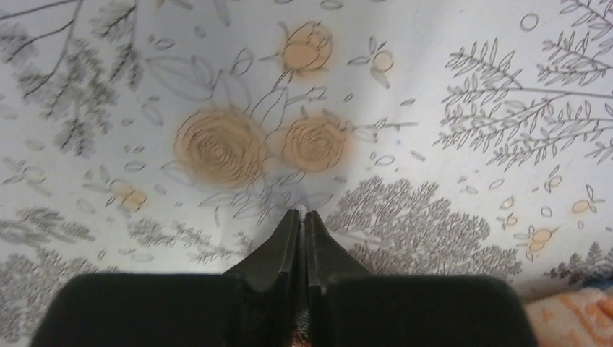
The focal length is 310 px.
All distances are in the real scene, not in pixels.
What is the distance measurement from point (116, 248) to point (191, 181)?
61mm

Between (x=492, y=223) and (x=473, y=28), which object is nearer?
(x=473, y=28)

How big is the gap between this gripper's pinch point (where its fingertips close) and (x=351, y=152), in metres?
0.039

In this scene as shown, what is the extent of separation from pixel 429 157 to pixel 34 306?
23.6 centimetres

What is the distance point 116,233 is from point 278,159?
3.67 inches

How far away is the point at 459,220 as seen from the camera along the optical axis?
0.539 ft

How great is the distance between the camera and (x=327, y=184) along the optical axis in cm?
14.8

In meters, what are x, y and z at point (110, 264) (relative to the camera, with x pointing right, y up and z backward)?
(-0.107, -0.048, -0.167)

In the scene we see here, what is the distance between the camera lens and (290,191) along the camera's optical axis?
0.149 metres

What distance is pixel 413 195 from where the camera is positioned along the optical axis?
154mm

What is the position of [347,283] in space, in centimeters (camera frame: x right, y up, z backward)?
(0.4, -1.2, -3.4)

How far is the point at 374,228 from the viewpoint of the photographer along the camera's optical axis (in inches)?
6.45

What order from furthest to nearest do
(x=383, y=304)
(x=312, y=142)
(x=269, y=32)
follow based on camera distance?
(x=312, y=142), (x=269, y=32), (x=383, y=304)

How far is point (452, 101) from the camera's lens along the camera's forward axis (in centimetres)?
13.0

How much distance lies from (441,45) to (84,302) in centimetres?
13.0

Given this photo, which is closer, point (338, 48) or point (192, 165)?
point (338, 48)

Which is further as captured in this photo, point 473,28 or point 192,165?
point 192,165

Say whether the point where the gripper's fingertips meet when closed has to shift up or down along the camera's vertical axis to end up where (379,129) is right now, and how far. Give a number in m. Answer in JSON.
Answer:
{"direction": "up", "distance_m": 0.040}

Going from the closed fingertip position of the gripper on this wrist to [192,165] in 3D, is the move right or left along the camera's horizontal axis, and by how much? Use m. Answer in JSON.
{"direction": "left", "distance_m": 0.049}

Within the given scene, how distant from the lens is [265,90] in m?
0.124

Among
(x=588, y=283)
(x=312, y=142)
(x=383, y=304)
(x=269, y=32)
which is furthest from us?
(x=588, y=283)

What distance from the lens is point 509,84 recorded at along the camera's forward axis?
128mm

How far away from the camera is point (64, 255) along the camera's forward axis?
0.532 ft

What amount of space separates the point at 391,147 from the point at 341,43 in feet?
0.166

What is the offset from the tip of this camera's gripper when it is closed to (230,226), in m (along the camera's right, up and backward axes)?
(-0.036, -0.006, -0.009)

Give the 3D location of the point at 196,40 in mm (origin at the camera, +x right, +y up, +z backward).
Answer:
(-40, 50, -113)

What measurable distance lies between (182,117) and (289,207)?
0.064 meters
